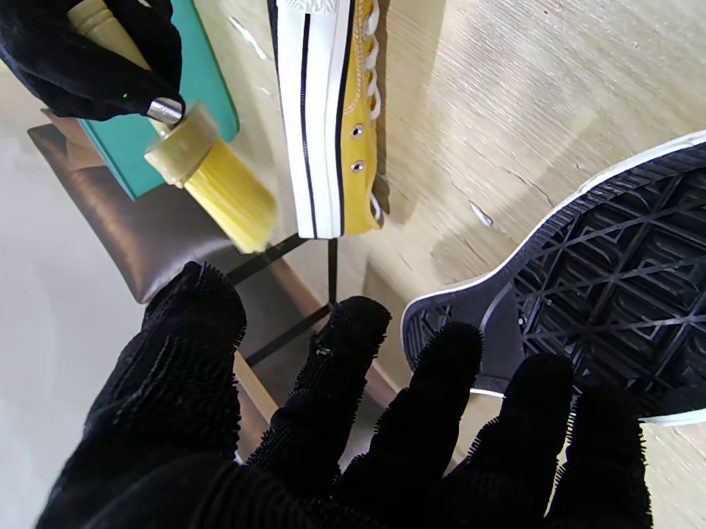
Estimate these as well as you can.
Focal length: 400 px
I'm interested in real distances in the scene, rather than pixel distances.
point-to-point distance the spot at pixel (626, 231)–the spot at pixel (1, 157): 77.2 cm
proximity winner the spot at pixel (286, 90) vs the spot at pixel (364, 439): the spot at pixel (286, 90)
depth separation the spot at pixel (626, 231) to the spot at pixel (469, 43): 5.8 cm
direct distance the spot at pixel (124, 154)–the spot at pixel (364, 439): 43.1 cm
farther item, the spot at pixel (124, 154) vs the spot at pixel (346, 110): the spot at pixel (124, 154)
sensor-to-spot at pixel (1, 157) distance: 58.6 cm
measured distance the spot at pixel (346, 110) to the spot at pixel (469, 43): 6.8 cm
